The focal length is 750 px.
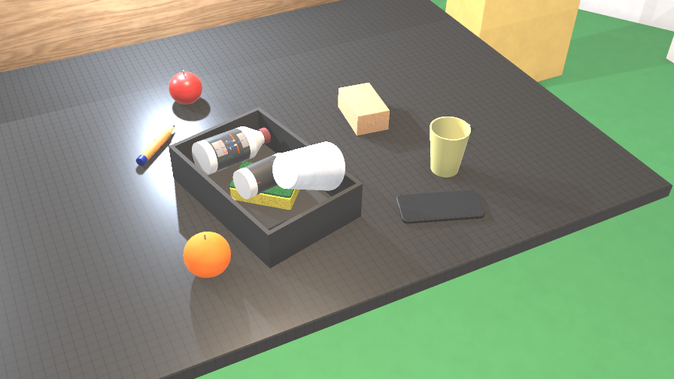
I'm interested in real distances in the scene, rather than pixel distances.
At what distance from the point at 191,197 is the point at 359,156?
334 millimetres

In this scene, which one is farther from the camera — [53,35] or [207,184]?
[53,35]

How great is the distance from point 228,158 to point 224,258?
0.756 ft

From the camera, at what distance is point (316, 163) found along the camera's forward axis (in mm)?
1247

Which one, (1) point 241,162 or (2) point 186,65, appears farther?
(2) point 186,65

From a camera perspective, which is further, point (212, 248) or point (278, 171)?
point (278, 171)

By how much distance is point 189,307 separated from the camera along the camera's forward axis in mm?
1153

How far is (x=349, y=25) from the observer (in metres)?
1.860

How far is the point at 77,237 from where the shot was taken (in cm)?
126.7

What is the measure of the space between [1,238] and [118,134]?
0.327 m

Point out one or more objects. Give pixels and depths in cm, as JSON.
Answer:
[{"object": "cup", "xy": [447, 149], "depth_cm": 135.7}, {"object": "bottle", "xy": [229, 148], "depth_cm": 133.3}, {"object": "marker", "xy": [154, 146], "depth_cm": 143.9}]

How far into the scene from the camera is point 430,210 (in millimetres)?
1326

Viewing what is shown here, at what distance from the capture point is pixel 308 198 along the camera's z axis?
4.431 ft

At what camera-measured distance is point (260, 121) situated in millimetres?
1447

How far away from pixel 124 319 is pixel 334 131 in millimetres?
588

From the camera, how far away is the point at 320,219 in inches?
49.01

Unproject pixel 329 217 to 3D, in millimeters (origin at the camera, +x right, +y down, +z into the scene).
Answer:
(-13, 47, 1259)

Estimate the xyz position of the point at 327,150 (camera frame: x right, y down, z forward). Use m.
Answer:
(-0.016, -0.066, 1.277)
